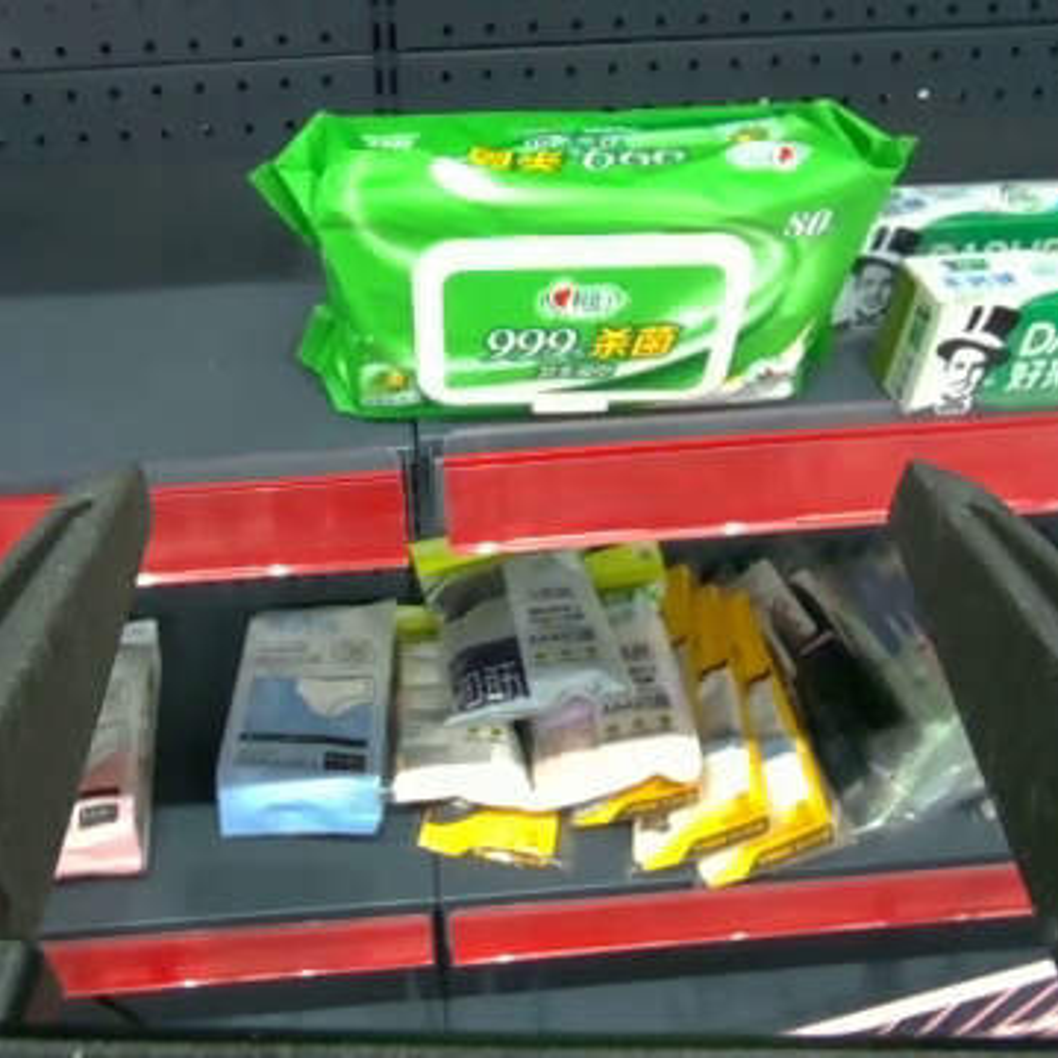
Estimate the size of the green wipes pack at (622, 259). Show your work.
Real span ≈ 15.4 cm
Endpoints: (324, 267), (852, 253)
Span in the image = √((852 − 324)² + (267 − 253)²) = 528 px
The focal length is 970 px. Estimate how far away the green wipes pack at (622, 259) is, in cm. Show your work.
Distance from the camera = focal length × real span ÷ span in the image = 970 × 15.4 ÷ 528 = 28.3 cm
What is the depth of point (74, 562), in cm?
10.6
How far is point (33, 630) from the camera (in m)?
0.095
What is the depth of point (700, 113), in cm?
30.2
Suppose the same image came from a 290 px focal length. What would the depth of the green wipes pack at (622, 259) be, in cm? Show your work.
Distance from the camera = focal length × real span ÷ span in the image = 290 × 15.4 ÷ 528 = 8.5 cm
